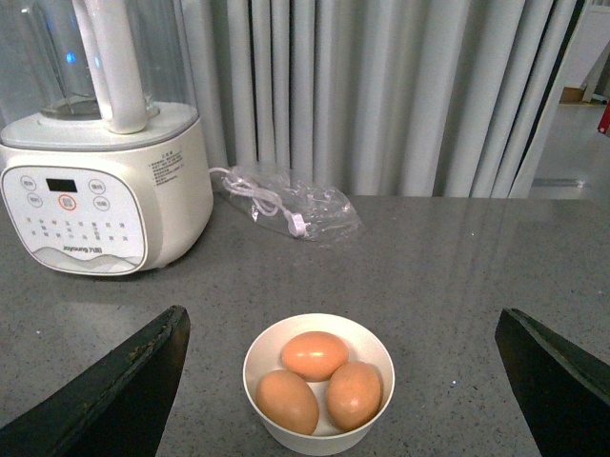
Not the pixel distance, the real one: how far is point (556, 64) from point (267, 264)?

53.3 cm.

If I'm looking through this camera, how far away is the white bowl at pixel (315, 441)?

25.5 cm.

Camera distance of point (465, 213)?

63.0 cm.

How far does the camera sit from point (174, 314)?

9.3 cm.

How far is the white bowl at pixel (315, 441) to point (264, 131)?

49.7 cm.

Compute the depth of point (124, 249) in camera coordinates.

41.5 cm.

I want to know how far point (556, 64) is from the camera.

57.6 cm.

Farther one, point (267, 264) or point (293, 416)?

Point (267, 264).

